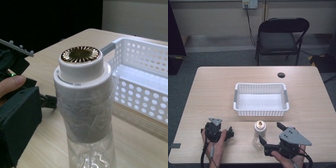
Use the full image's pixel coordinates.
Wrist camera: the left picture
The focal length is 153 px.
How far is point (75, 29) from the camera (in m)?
1.444
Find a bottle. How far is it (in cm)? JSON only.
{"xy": [84, 101], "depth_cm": 10.5}
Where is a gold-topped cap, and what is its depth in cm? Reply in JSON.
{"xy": [80, 54], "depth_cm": 10.7}
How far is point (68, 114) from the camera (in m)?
0.115
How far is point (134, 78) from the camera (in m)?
0.380
